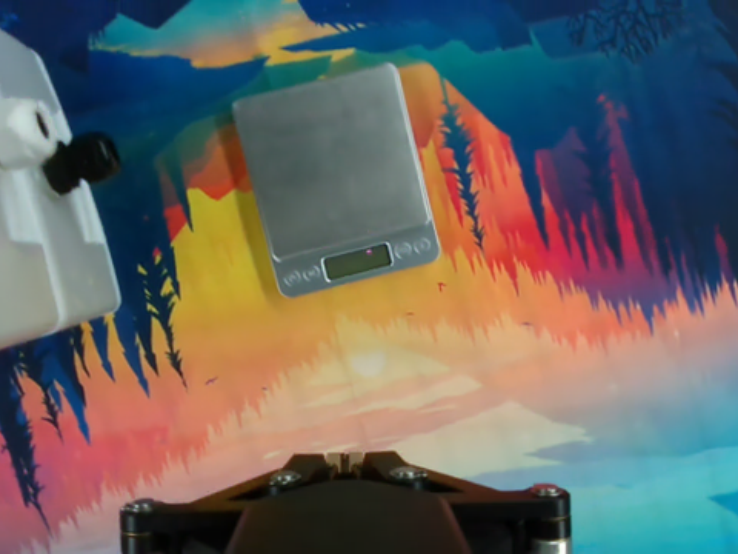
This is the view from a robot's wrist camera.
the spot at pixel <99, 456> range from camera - 406 millimetres.
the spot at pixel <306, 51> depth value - 401 millimetres.
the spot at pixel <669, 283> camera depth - 420 millimetres.
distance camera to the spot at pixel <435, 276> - 412 millimetres.
